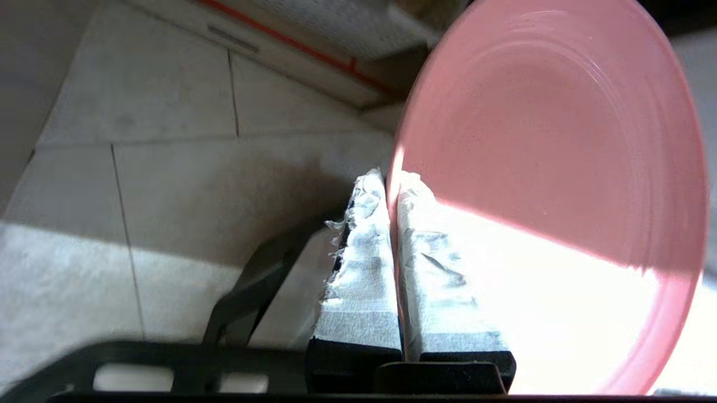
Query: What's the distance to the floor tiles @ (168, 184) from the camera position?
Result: 22.5 in
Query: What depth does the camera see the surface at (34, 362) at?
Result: 20.8 in
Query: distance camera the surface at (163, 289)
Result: 23.0 in
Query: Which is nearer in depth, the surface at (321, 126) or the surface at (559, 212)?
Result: the surface at (559, 212)
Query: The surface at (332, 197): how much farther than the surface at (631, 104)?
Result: 20.3 in
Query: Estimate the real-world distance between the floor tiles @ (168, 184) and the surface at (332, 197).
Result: 10.9 in
